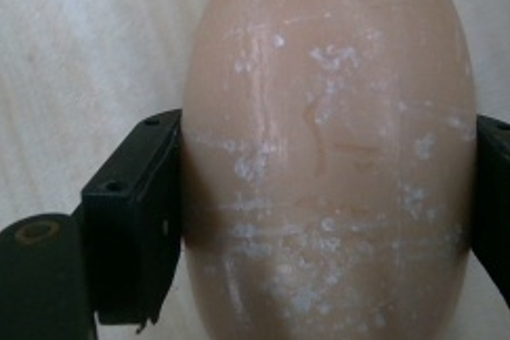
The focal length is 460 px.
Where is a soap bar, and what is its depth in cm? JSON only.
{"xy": [328, 120], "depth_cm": 6.7}
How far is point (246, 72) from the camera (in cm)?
6.9
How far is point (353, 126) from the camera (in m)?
0.067
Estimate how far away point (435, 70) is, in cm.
7.0
